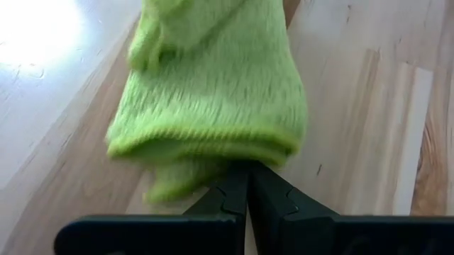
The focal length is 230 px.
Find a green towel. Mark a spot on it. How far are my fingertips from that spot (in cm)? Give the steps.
Where the fingertips would meet: pixel (250, 169), depth ≈ 11.0 cm
Green towel: pixel (211, 108), depth ≈ 10.4 cm
Ahead = object depth − fingertip depth = 10.4 − 11.0 = -0.6 cm
Right of the fingertips ≈ -1.8 cm
Down from the fingertips ≈ -2.9 cm
Distance = √(ahead² + right² + down²) = √((-0.6)² + (-1.8)² + (-2.9)²) = 3.5 cm
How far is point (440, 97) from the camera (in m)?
0.12
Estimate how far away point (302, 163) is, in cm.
10.8
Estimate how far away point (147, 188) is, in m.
0.10
